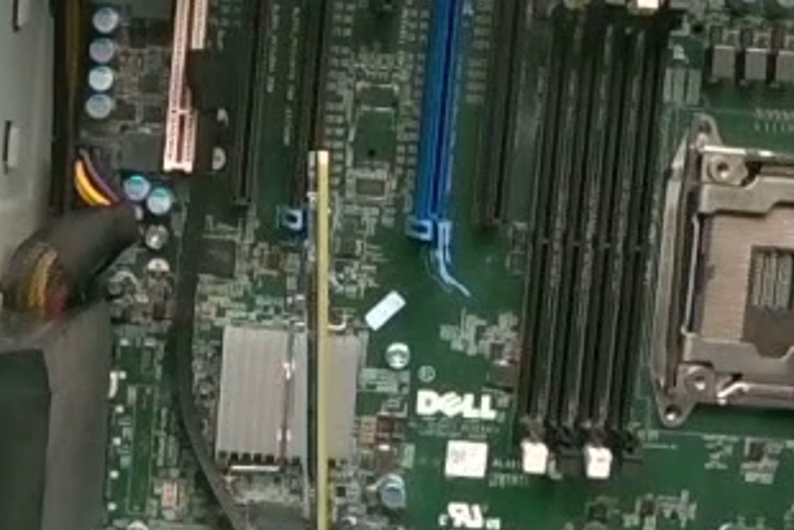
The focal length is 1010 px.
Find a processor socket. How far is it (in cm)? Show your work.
Position in the image: (774, 254)
Endpoints: (763, 407), (781, 157)
Apparent size = sqrt((781 - 763)**2 + (407 - 157)**2) = 251 px
True size ~ 8.3 cm
Depth = focal length * true size / apparent size = 1010 * 8.3 / 251 = 33.4 cm
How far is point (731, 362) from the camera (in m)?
0.330
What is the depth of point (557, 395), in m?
0.332
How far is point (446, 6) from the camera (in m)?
0.320
